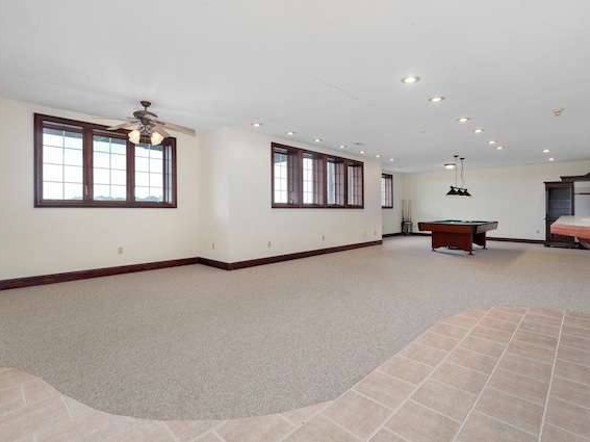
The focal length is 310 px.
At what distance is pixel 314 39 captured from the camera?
8.42 feet

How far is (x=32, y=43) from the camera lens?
273 cm

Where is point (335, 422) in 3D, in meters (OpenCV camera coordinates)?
(0.20, 0.98, 1.51)

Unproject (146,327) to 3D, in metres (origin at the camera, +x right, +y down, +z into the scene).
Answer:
(-1.32, 0.95, 2.85)

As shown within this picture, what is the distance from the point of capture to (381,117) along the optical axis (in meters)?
4.70

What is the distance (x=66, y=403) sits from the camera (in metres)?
1.75

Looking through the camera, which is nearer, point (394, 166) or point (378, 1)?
point (378, 1)

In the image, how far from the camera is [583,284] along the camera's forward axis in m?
4.03

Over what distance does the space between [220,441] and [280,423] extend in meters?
0.28

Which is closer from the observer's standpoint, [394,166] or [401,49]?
[401,49]

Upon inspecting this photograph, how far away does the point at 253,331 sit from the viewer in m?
2.70

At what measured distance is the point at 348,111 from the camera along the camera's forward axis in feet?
14.7

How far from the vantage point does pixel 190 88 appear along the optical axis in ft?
12.1

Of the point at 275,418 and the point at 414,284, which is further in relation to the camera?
the point at 414,284

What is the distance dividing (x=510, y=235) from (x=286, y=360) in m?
10.0

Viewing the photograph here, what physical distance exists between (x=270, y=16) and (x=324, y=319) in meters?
2.55

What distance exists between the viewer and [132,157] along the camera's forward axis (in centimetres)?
538

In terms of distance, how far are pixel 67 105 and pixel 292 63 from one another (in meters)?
3.36

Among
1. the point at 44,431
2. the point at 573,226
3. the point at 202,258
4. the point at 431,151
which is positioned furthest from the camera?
the point at 431,151

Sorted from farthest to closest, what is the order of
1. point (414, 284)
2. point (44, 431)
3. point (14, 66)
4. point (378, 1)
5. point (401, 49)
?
1. point (414, 284)
2. point (14, 66)
3. point (401, 49)
4. point (378, 1)
5. point (44, 431)

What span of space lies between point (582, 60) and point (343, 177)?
5.33m

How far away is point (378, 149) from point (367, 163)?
132cm

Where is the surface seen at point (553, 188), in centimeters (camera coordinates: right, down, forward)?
(712, -89, 828)
